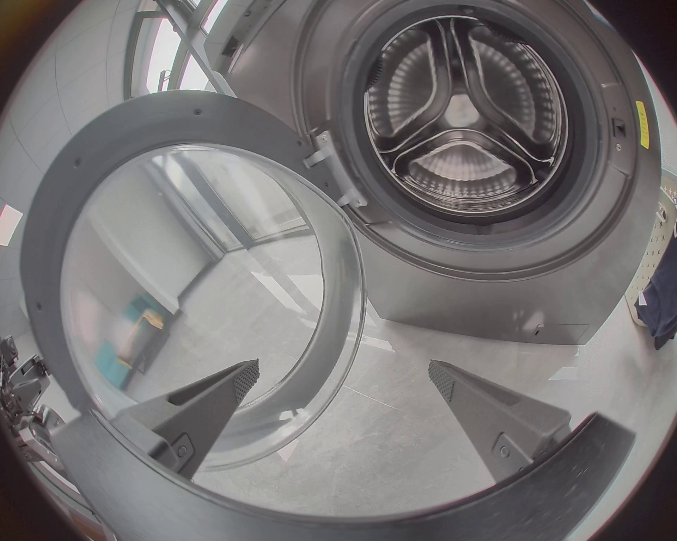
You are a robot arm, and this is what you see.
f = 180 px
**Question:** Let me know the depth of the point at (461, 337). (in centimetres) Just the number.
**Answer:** 42.3

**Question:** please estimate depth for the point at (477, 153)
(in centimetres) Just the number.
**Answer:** 33.6

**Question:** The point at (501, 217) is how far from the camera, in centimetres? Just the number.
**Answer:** 21.9

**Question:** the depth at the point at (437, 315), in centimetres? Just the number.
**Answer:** 40.6

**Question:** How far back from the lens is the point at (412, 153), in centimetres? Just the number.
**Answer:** 42.9

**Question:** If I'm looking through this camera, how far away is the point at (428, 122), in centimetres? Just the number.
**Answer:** 34.5

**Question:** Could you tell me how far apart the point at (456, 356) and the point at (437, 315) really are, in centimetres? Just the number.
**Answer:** 13.0

